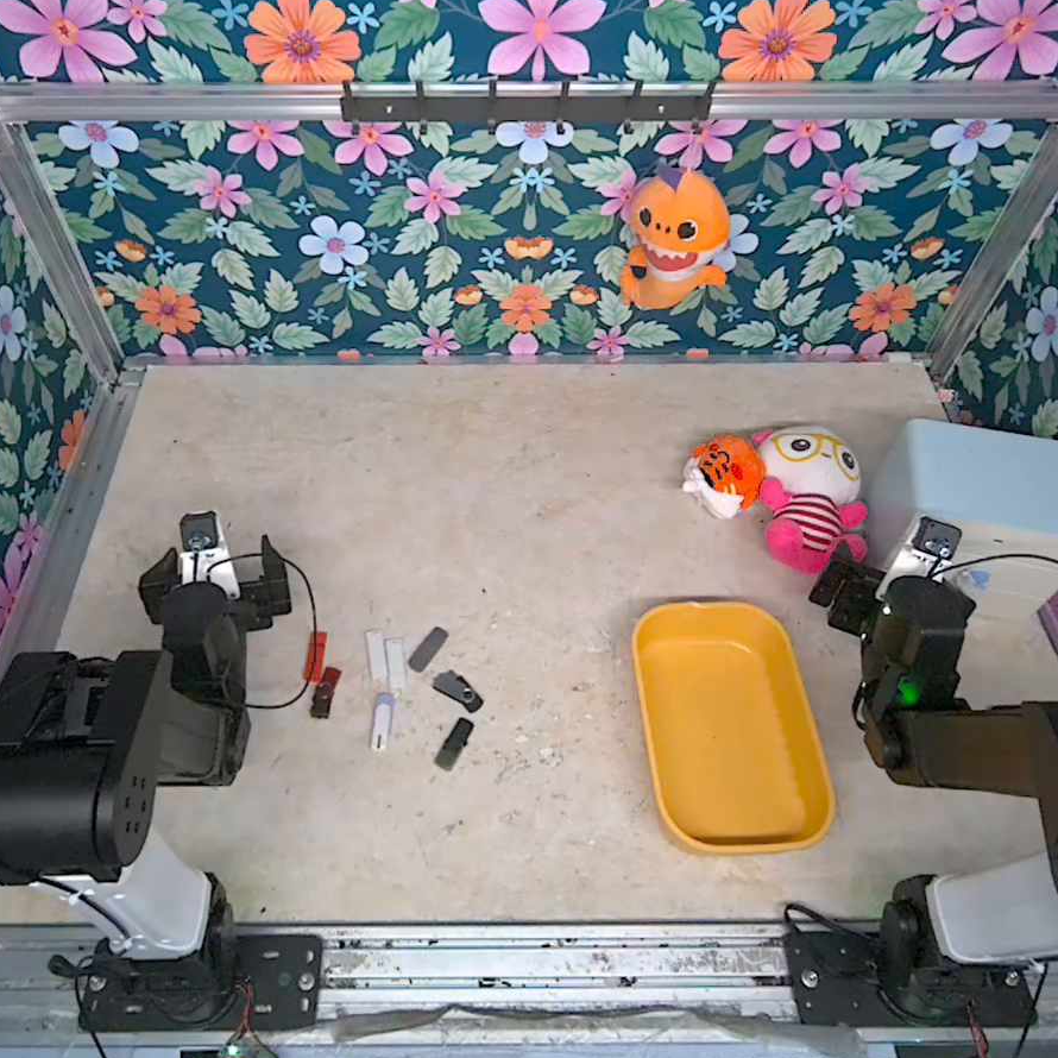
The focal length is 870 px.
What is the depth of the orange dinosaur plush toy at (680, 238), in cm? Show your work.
Endpoints: (629, 238), (730, 238)
Actual span ≈ 11.4 cm
Span in pixels = 730 − 629 = 101 px
Depth = focal length × actual span ÷ span in pixels = 870 × 11.4 ÷ 101 = 98.2 cm
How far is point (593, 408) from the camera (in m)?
1.186
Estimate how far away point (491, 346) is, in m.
1.255
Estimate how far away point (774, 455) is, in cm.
103.6
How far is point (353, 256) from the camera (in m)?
1.136
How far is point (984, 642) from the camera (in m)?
0.955
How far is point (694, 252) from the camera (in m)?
1.001
